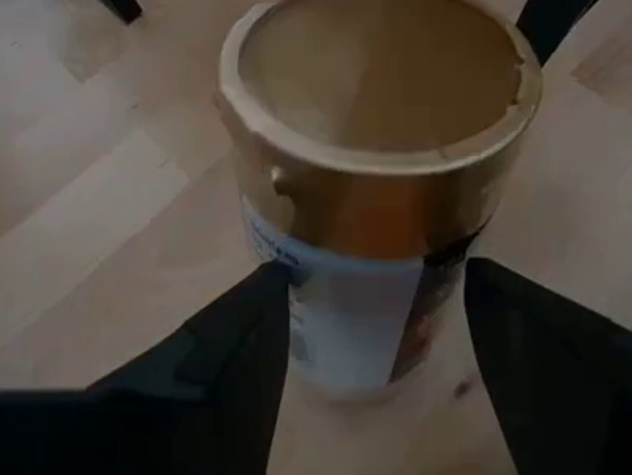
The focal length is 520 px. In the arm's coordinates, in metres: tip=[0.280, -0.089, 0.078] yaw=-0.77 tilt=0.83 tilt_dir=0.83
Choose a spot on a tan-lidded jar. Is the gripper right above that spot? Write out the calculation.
Tan-lidded jar: at (373, 86)
Where the gripper would land: (379, 283)
Gap right in the image ≈ -0.002 m
Gap up in the image ≈ 0.019 m
Image right, in the arm's axes = (cos(yaw), sin(yaw)) = (cos(-0.77), sin(-0.77)) = (0.718, -0.696)
Image up, in the arm's axes = (-sin(yaw), cos(yaw)) = (0.696, 0.718)
Move = gap right × image right + gap up × image up = -0.002 × (0.718, -0.696) + 0.019 × (0.696, 0.718) = (0.012, 0.015) m
Target = tip + move = (0.280, -0.089) + (0.012, 0.015) = (0.292, -0.074) m
Length of the move = √(0.012² + 0.015²) = 0.019 m
Lined up (within 0.02 m)? 0.019 < 0.02, so yes
